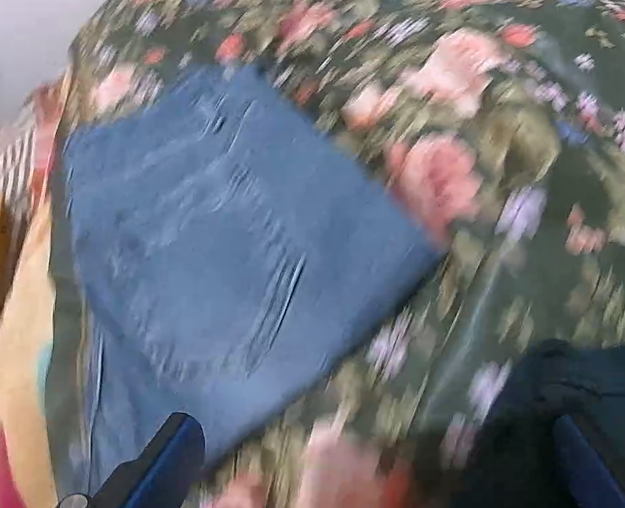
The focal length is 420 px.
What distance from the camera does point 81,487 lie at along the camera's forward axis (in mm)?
189

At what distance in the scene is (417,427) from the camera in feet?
0.405

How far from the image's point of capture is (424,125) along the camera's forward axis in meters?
0.184

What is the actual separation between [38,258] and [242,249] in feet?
0.767

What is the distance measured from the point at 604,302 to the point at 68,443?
0.288 m

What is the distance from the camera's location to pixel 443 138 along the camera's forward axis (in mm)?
174

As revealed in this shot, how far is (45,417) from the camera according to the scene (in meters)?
0.215

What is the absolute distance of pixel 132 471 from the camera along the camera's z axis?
0.253 feet

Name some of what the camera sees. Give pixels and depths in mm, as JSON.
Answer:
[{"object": "bedspread", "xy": [509, 63], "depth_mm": 175}]

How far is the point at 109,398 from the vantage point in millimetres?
212

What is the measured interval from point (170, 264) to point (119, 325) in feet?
0.162

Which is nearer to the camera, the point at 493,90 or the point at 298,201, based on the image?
the point at 493,90

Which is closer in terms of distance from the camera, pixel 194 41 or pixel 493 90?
pixel 493 90

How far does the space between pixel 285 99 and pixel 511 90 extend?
0.597 feet

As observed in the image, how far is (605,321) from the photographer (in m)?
0.112

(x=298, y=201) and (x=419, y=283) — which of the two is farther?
(x=298, y=201)

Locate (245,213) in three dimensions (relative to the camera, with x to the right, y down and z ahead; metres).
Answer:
(-0.039, -0.023, 0.239)

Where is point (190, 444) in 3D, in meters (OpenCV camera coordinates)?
(-0.034, 0.048, 0.098)
